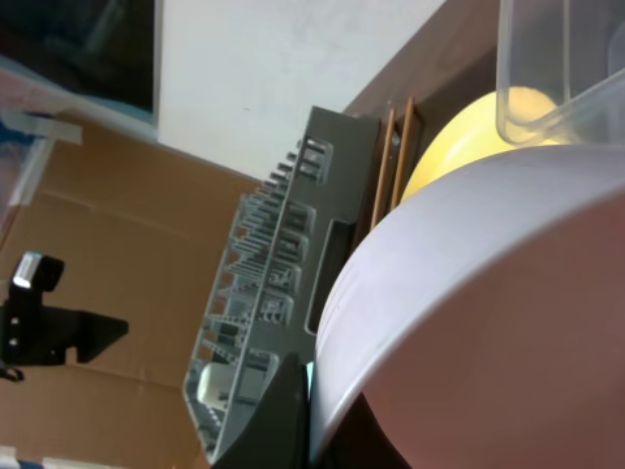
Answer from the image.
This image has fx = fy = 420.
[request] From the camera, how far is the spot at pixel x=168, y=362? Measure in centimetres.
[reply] Somewhere near 105.7 centimetres.
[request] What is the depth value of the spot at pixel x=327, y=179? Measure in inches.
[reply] Roughly 22.0 inches.
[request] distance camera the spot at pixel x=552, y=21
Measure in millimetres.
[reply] Its depth is about 197 millimetres.
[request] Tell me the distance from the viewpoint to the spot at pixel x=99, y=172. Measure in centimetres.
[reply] It's about 108.1 centimetres away.
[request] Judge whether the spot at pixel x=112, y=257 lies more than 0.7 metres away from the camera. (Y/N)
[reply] Y.
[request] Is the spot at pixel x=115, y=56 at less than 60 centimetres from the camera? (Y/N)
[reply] N.
